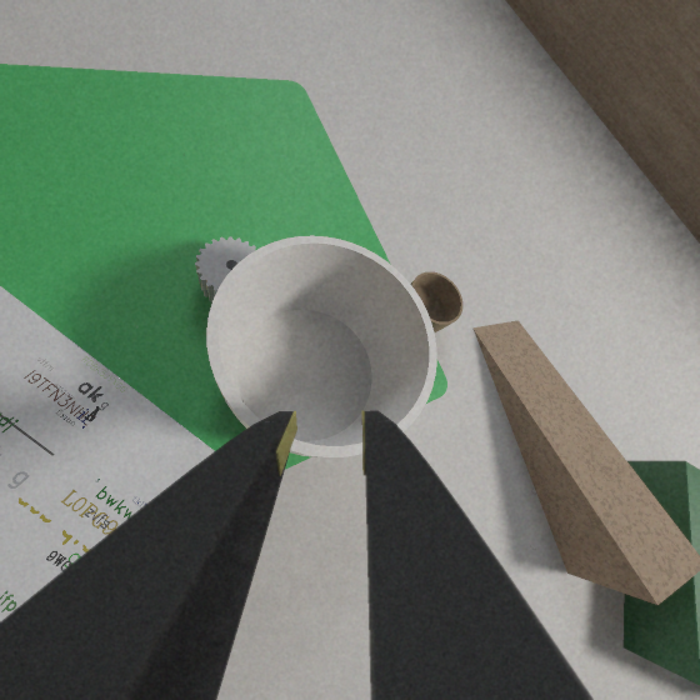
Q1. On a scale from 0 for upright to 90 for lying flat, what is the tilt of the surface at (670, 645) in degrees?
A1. about 0 deg

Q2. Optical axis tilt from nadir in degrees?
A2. about 26 deg

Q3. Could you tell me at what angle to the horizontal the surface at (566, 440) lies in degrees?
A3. about 16 deg

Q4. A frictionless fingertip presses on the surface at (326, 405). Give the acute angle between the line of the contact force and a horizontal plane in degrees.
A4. about 90 deg

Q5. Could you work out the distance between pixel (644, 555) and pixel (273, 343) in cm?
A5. about 25.4 centimetres

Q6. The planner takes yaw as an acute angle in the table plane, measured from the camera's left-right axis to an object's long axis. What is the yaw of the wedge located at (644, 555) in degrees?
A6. about 74 deg

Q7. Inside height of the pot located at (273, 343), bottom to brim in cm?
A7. about 6.4 centimetres

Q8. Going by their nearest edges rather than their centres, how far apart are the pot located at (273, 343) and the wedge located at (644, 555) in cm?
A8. about 9.6 centimetres

